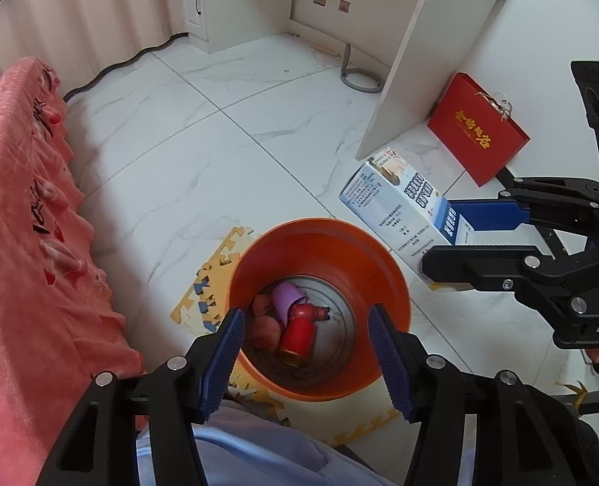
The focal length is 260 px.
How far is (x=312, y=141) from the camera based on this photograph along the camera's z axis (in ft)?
2.793

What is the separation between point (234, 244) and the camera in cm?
67.1

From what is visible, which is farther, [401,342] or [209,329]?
[209,329]

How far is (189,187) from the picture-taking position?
0.737 meters

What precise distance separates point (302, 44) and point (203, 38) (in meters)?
0.547

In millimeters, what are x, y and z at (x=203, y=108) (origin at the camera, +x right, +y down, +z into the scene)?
(-376, -528, 886)

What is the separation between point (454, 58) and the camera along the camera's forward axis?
0.615 metres

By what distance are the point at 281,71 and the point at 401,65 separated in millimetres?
722

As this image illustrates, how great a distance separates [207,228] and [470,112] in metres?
0.994

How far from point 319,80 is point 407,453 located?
1.400 metres

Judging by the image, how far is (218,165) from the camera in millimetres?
777

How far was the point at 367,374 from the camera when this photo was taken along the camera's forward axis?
0.295 metres

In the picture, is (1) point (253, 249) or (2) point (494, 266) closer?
(2) point (494, 266)

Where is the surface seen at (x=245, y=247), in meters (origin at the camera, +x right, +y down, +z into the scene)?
(-0.139, 0.011, 0.666)

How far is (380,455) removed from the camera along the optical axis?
0.462 meters

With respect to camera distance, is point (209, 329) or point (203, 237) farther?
point (203, 237)

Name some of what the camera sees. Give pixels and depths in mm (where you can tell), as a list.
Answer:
- red gift bag (477, 128): 746 mm
- yellow foam mat (204, 290): 602 mm
- orange bin (349, 251): 394 mm
- white desk (409, 60): 496 mm
- red toy (300, 332): 487 mm
- pink bed (13, 222)

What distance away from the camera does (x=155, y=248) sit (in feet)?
2.137
